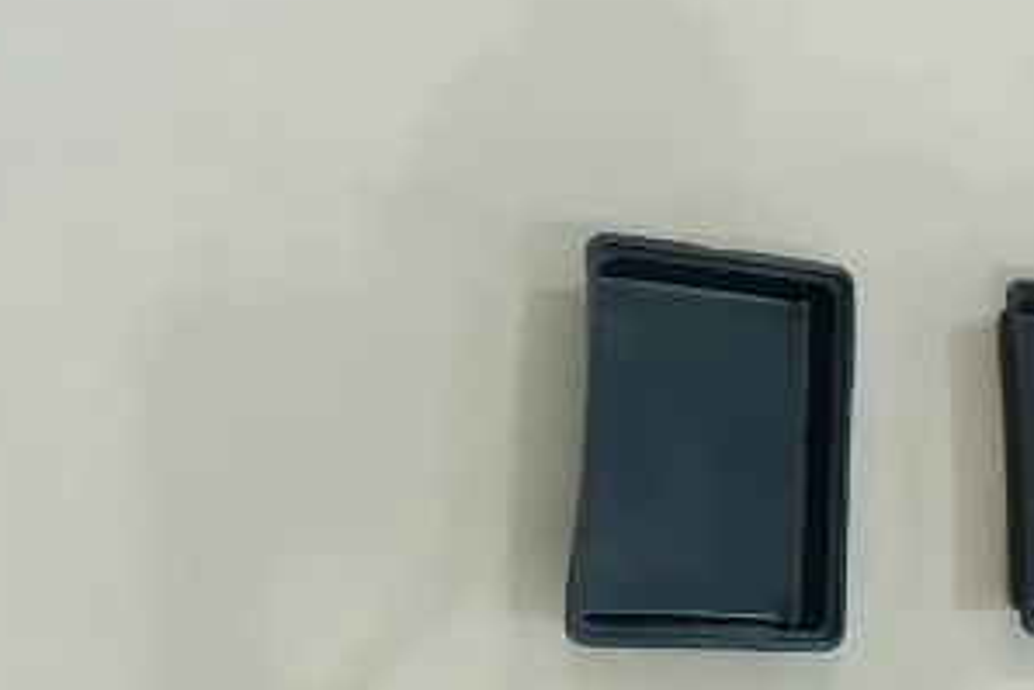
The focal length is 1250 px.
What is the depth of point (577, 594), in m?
0.563
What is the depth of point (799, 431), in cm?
62.4
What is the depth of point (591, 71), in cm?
60.1
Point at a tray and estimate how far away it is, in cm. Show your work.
Pixel: (723, 351)
Opposite edges: (585, 441), (849, 448)
Size in pixels = sqrt((849 - 585)^2 + (448 - 441)^2) = 264 px
Physical size: about 12.9 cm
Depth = focal length * physical size / size in pixels = 1250 * 12.9 / 264 = 61.1 cm
